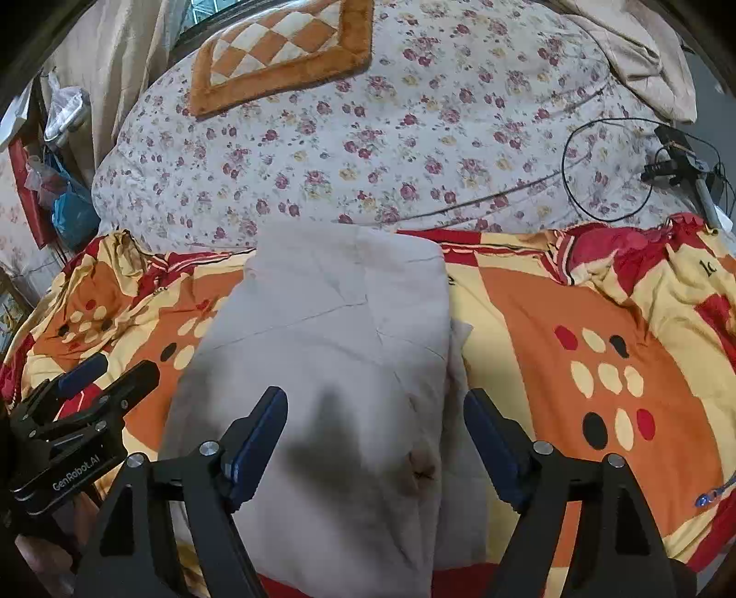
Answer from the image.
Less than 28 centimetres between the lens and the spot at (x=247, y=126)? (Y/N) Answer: N.
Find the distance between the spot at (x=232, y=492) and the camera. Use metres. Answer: 0.059 metres.
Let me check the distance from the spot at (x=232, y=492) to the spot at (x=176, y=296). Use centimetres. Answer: 46.4 centimetres.
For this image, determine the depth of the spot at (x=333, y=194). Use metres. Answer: 0.438 metres.
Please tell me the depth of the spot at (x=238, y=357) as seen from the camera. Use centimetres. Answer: 19.0 centimetres.
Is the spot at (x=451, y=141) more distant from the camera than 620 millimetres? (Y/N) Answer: N.
